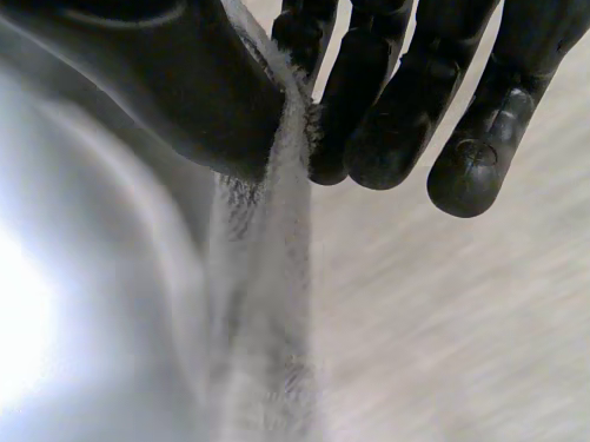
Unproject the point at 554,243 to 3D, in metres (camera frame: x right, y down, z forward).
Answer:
(0.273, 0.024, 0.473)

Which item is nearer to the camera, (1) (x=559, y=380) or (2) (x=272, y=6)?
(1) (x=559, y=380)

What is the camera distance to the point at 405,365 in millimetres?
534

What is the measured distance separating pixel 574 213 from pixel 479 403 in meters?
0.23

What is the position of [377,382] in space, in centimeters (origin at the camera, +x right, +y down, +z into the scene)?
(9.8, 19.2, 54.8)

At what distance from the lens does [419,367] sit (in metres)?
0.53

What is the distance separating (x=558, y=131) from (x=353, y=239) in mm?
258

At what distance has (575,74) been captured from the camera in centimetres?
47.6

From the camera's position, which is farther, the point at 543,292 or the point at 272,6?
the point at 272,6

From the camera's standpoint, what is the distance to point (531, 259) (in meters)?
0.48

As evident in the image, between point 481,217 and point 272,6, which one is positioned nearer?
point 481,217

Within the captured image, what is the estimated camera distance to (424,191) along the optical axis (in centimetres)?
53.8

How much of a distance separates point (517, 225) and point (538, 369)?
152 millimetres

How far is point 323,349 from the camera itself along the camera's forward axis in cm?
58.2

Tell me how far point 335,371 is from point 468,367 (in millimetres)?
160

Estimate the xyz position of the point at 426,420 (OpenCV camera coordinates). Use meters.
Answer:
(0.150, 0.226, 0.518)

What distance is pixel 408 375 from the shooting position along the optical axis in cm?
53.2

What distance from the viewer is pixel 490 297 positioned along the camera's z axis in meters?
0.50

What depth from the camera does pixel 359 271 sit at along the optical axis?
0.57 m

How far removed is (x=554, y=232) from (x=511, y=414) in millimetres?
198

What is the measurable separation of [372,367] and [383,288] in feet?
0.31
